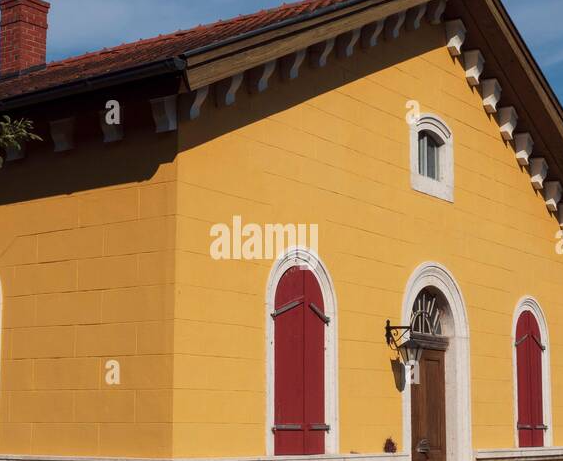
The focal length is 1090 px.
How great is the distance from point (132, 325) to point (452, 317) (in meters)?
5.47

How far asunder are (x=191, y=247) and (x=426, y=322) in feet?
15.5

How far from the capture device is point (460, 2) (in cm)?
1444

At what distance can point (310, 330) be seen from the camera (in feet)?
37.0

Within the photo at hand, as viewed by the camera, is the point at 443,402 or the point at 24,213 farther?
the point at 443,402

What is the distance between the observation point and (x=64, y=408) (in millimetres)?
10203

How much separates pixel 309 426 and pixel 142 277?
99.0 inches

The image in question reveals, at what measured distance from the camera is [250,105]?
10.9 m

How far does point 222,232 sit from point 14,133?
4.27 m

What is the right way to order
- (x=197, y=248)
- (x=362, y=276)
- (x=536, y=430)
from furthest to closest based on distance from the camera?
(x=536, y=430), (x=362, y=276), (x=197, y=248)

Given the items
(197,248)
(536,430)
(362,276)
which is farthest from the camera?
(536,430)

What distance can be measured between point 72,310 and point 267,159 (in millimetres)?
2470

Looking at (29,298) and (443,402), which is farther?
(443,402)

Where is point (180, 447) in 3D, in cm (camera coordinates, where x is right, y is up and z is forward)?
(-89, -190, 944)

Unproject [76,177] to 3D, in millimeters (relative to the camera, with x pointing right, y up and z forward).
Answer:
(-1981, 510, 10521)

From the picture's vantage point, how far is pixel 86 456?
9.90 meters

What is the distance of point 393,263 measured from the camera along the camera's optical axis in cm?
1283

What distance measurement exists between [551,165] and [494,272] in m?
2.53

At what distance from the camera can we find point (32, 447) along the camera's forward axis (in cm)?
1035

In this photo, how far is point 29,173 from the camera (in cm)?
1088

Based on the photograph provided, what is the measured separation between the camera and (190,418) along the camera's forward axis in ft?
31.5

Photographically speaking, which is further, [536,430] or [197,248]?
[536,430]

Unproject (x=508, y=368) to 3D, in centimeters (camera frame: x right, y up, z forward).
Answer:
(316, -192, 1512)
